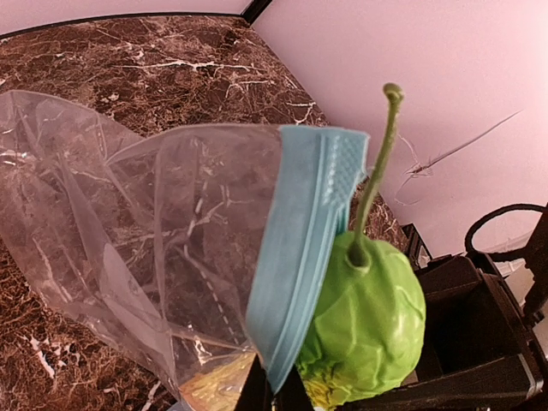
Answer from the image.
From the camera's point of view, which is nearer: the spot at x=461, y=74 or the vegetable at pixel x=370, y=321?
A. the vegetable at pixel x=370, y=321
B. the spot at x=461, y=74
A
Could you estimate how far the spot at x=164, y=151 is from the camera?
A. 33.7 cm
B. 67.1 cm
A
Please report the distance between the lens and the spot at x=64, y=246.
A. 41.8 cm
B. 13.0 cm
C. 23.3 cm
C
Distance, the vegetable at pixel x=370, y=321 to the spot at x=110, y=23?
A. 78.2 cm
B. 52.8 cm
B
